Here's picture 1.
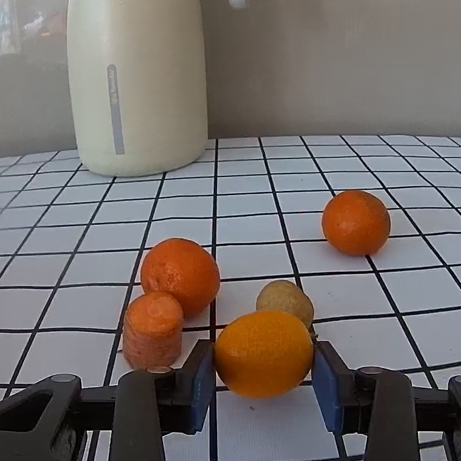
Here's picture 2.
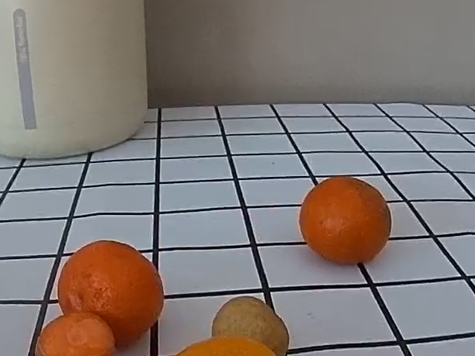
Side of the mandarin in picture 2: right.
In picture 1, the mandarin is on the right.
